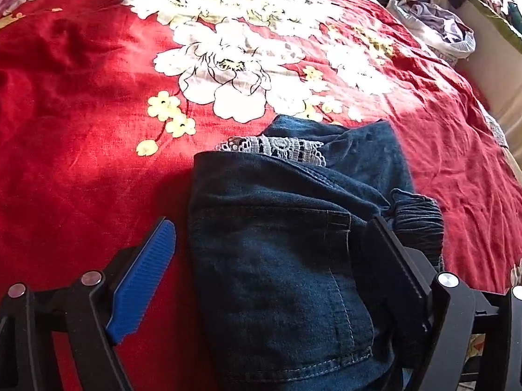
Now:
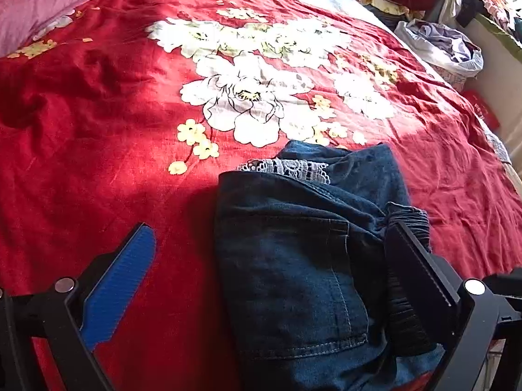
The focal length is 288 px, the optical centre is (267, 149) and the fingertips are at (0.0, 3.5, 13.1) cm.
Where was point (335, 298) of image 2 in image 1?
[335, 307]
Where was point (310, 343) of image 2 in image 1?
[306, 363]
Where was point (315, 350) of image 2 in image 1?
[312, 371]
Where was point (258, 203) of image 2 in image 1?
[241, 191]
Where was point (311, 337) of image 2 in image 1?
[308, 356]
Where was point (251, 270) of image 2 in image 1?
[232, 274]
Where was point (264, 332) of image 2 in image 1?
[250, 350]
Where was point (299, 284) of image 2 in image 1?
[292, 291]
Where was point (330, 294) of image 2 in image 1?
[329, 303]
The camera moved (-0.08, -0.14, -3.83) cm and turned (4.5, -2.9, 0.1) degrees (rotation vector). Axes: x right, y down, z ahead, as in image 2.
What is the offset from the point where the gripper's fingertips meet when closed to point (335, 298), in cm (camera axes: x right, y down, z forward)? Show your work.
Match in image 1: (335, 307)
Lens distortion: significant, but it mostly cancels in the depth
Corrected for the turn = (335, 307) rotated by (-4.5, 2.9, -0.1) degrees = (355, 340)
Parallax in y = 340 - 298 = 42 px
Pixels from centre = 340 - 149 = 191 px
Depth = (focal length × move down - pixels from centre × move ahead) / parallax = (288 × (-0.14) - 191 × (-3.83)) / 42 = (-40.32 - (-731.53)) / 42 = 691.21 / 42 = 16.5 cm
Right of the camera ≈ 4.4 cm
Down from the camera ≈ 9.7 cm
Offset = (right, down, depth) - fingertips = (4.4, 9.7, 16.5) - (0.0, 3.5, 13.1) = (4.4, 6.2, 3.4) cm
Between the fingers? no
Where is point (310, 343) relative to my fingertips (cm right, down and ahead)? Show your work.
Match in image 1: (306, 363)
Lens distortion: too large to triangulate
Depth by eye ≈ 13.8 cm
Right of the camera ≈ 2.5 cm
Down from the camera ≈ 11.3 cm
Offset = (right, down, depth) - fingertips = (2.5, 11.3, 13.8) - (0.0, 3.5, 13.1) = (2.5, 7.8, 0.7) cm
Between the fingers? no
